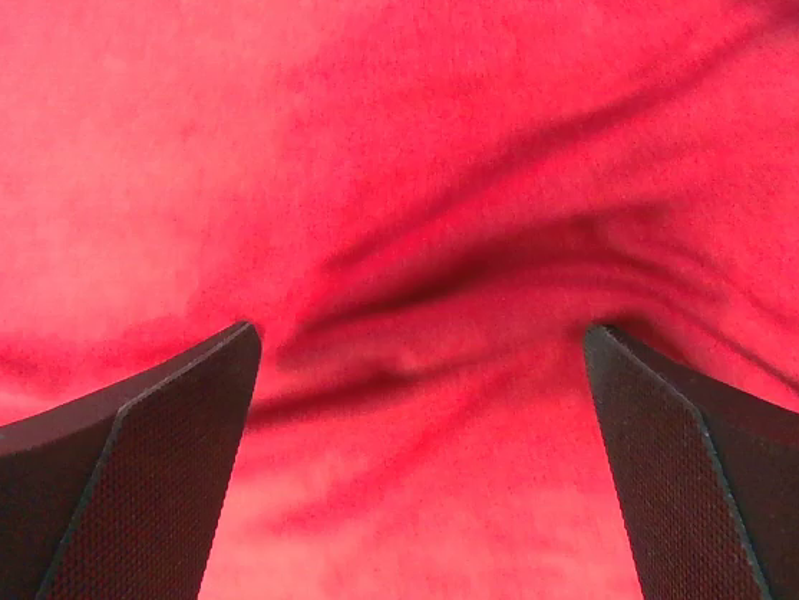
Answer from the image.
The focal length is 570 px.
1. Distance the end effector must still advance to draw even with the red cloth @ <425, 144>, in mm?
Approx. 37 millimetres
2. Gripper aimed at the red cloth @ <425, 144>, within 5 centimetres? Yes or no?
Yes
